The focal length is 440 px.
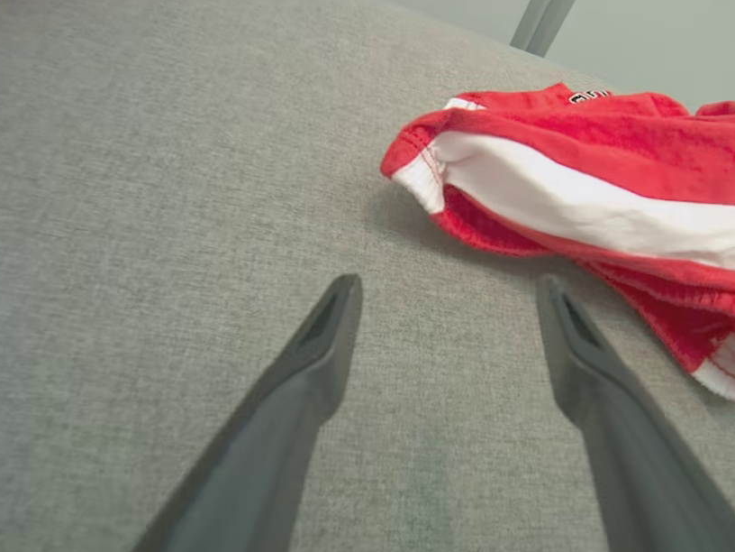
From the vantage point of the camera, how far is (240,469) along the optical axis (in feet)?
0.22

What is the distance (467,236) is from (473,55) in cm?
20.2

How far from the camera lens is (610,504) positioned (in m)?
0.07

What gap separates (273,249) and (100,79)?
0.11 m

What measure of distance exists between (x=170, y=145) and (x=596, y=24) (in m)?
0.68

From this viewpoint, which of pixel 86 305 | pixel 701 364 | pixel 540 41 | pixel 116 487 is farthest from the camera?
pixel 540 41

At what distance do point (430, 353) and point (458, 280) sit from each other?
0.116 ft

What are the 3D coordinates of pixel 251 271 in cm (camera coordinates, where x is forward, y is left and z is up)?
(15.5, 3.8, 0.1)

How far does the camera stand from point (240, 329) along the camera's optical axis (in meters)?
0.14

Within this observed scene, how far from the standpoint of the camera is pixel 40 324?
5.40 inches

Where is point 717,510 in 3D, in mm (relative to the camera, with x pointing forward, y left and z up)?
(52, -47, -32)

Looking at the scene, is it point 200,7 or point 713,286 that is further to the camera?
point 200,7

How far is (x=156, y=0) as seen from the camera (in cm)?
24.4

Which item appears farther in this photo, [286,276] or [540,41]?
[540,41]

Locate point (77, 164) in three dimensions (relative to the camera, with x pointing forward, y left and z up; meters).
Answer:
(0.170, 0.103, 0.040)

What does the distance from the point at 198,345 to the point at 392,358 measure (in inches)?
2.35

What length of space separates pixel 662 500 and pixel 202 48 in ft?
0.85

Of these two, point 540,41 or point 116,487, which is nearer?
point 116,487

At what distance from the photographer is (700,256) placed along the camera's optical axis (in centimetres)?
14.8

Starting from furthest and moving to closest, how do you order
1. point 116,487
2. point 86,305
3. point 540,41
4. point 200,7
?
point 540,41 > point 200,7 > point 86,305 > point 116,487

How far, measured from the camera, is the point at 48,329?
13.6 cm

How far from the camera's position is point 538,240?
6.49 inches

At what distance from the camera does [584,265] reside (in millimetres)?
184
